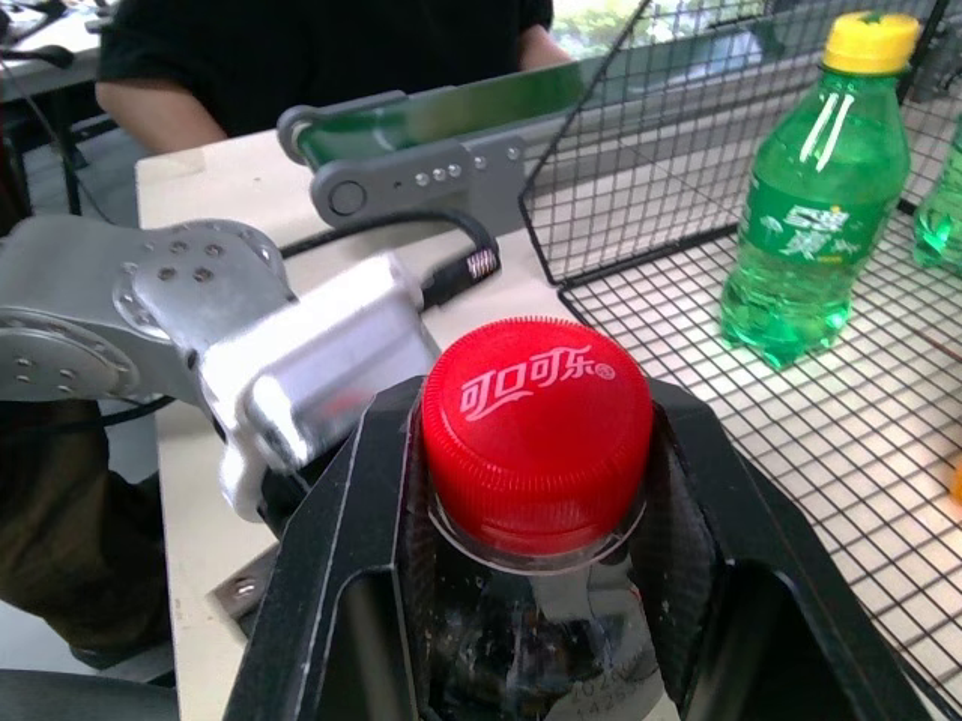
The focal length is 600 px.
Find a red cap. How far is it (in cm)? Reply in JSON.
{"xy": [537, 428], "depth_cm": 7.1}
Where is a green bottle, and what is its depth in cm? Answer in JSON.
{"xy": [812, 197], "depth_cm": 24.5}
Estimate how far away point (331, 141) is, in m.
0.389
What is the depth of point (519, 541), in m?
0.073
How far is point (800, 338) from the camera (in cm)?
29.2
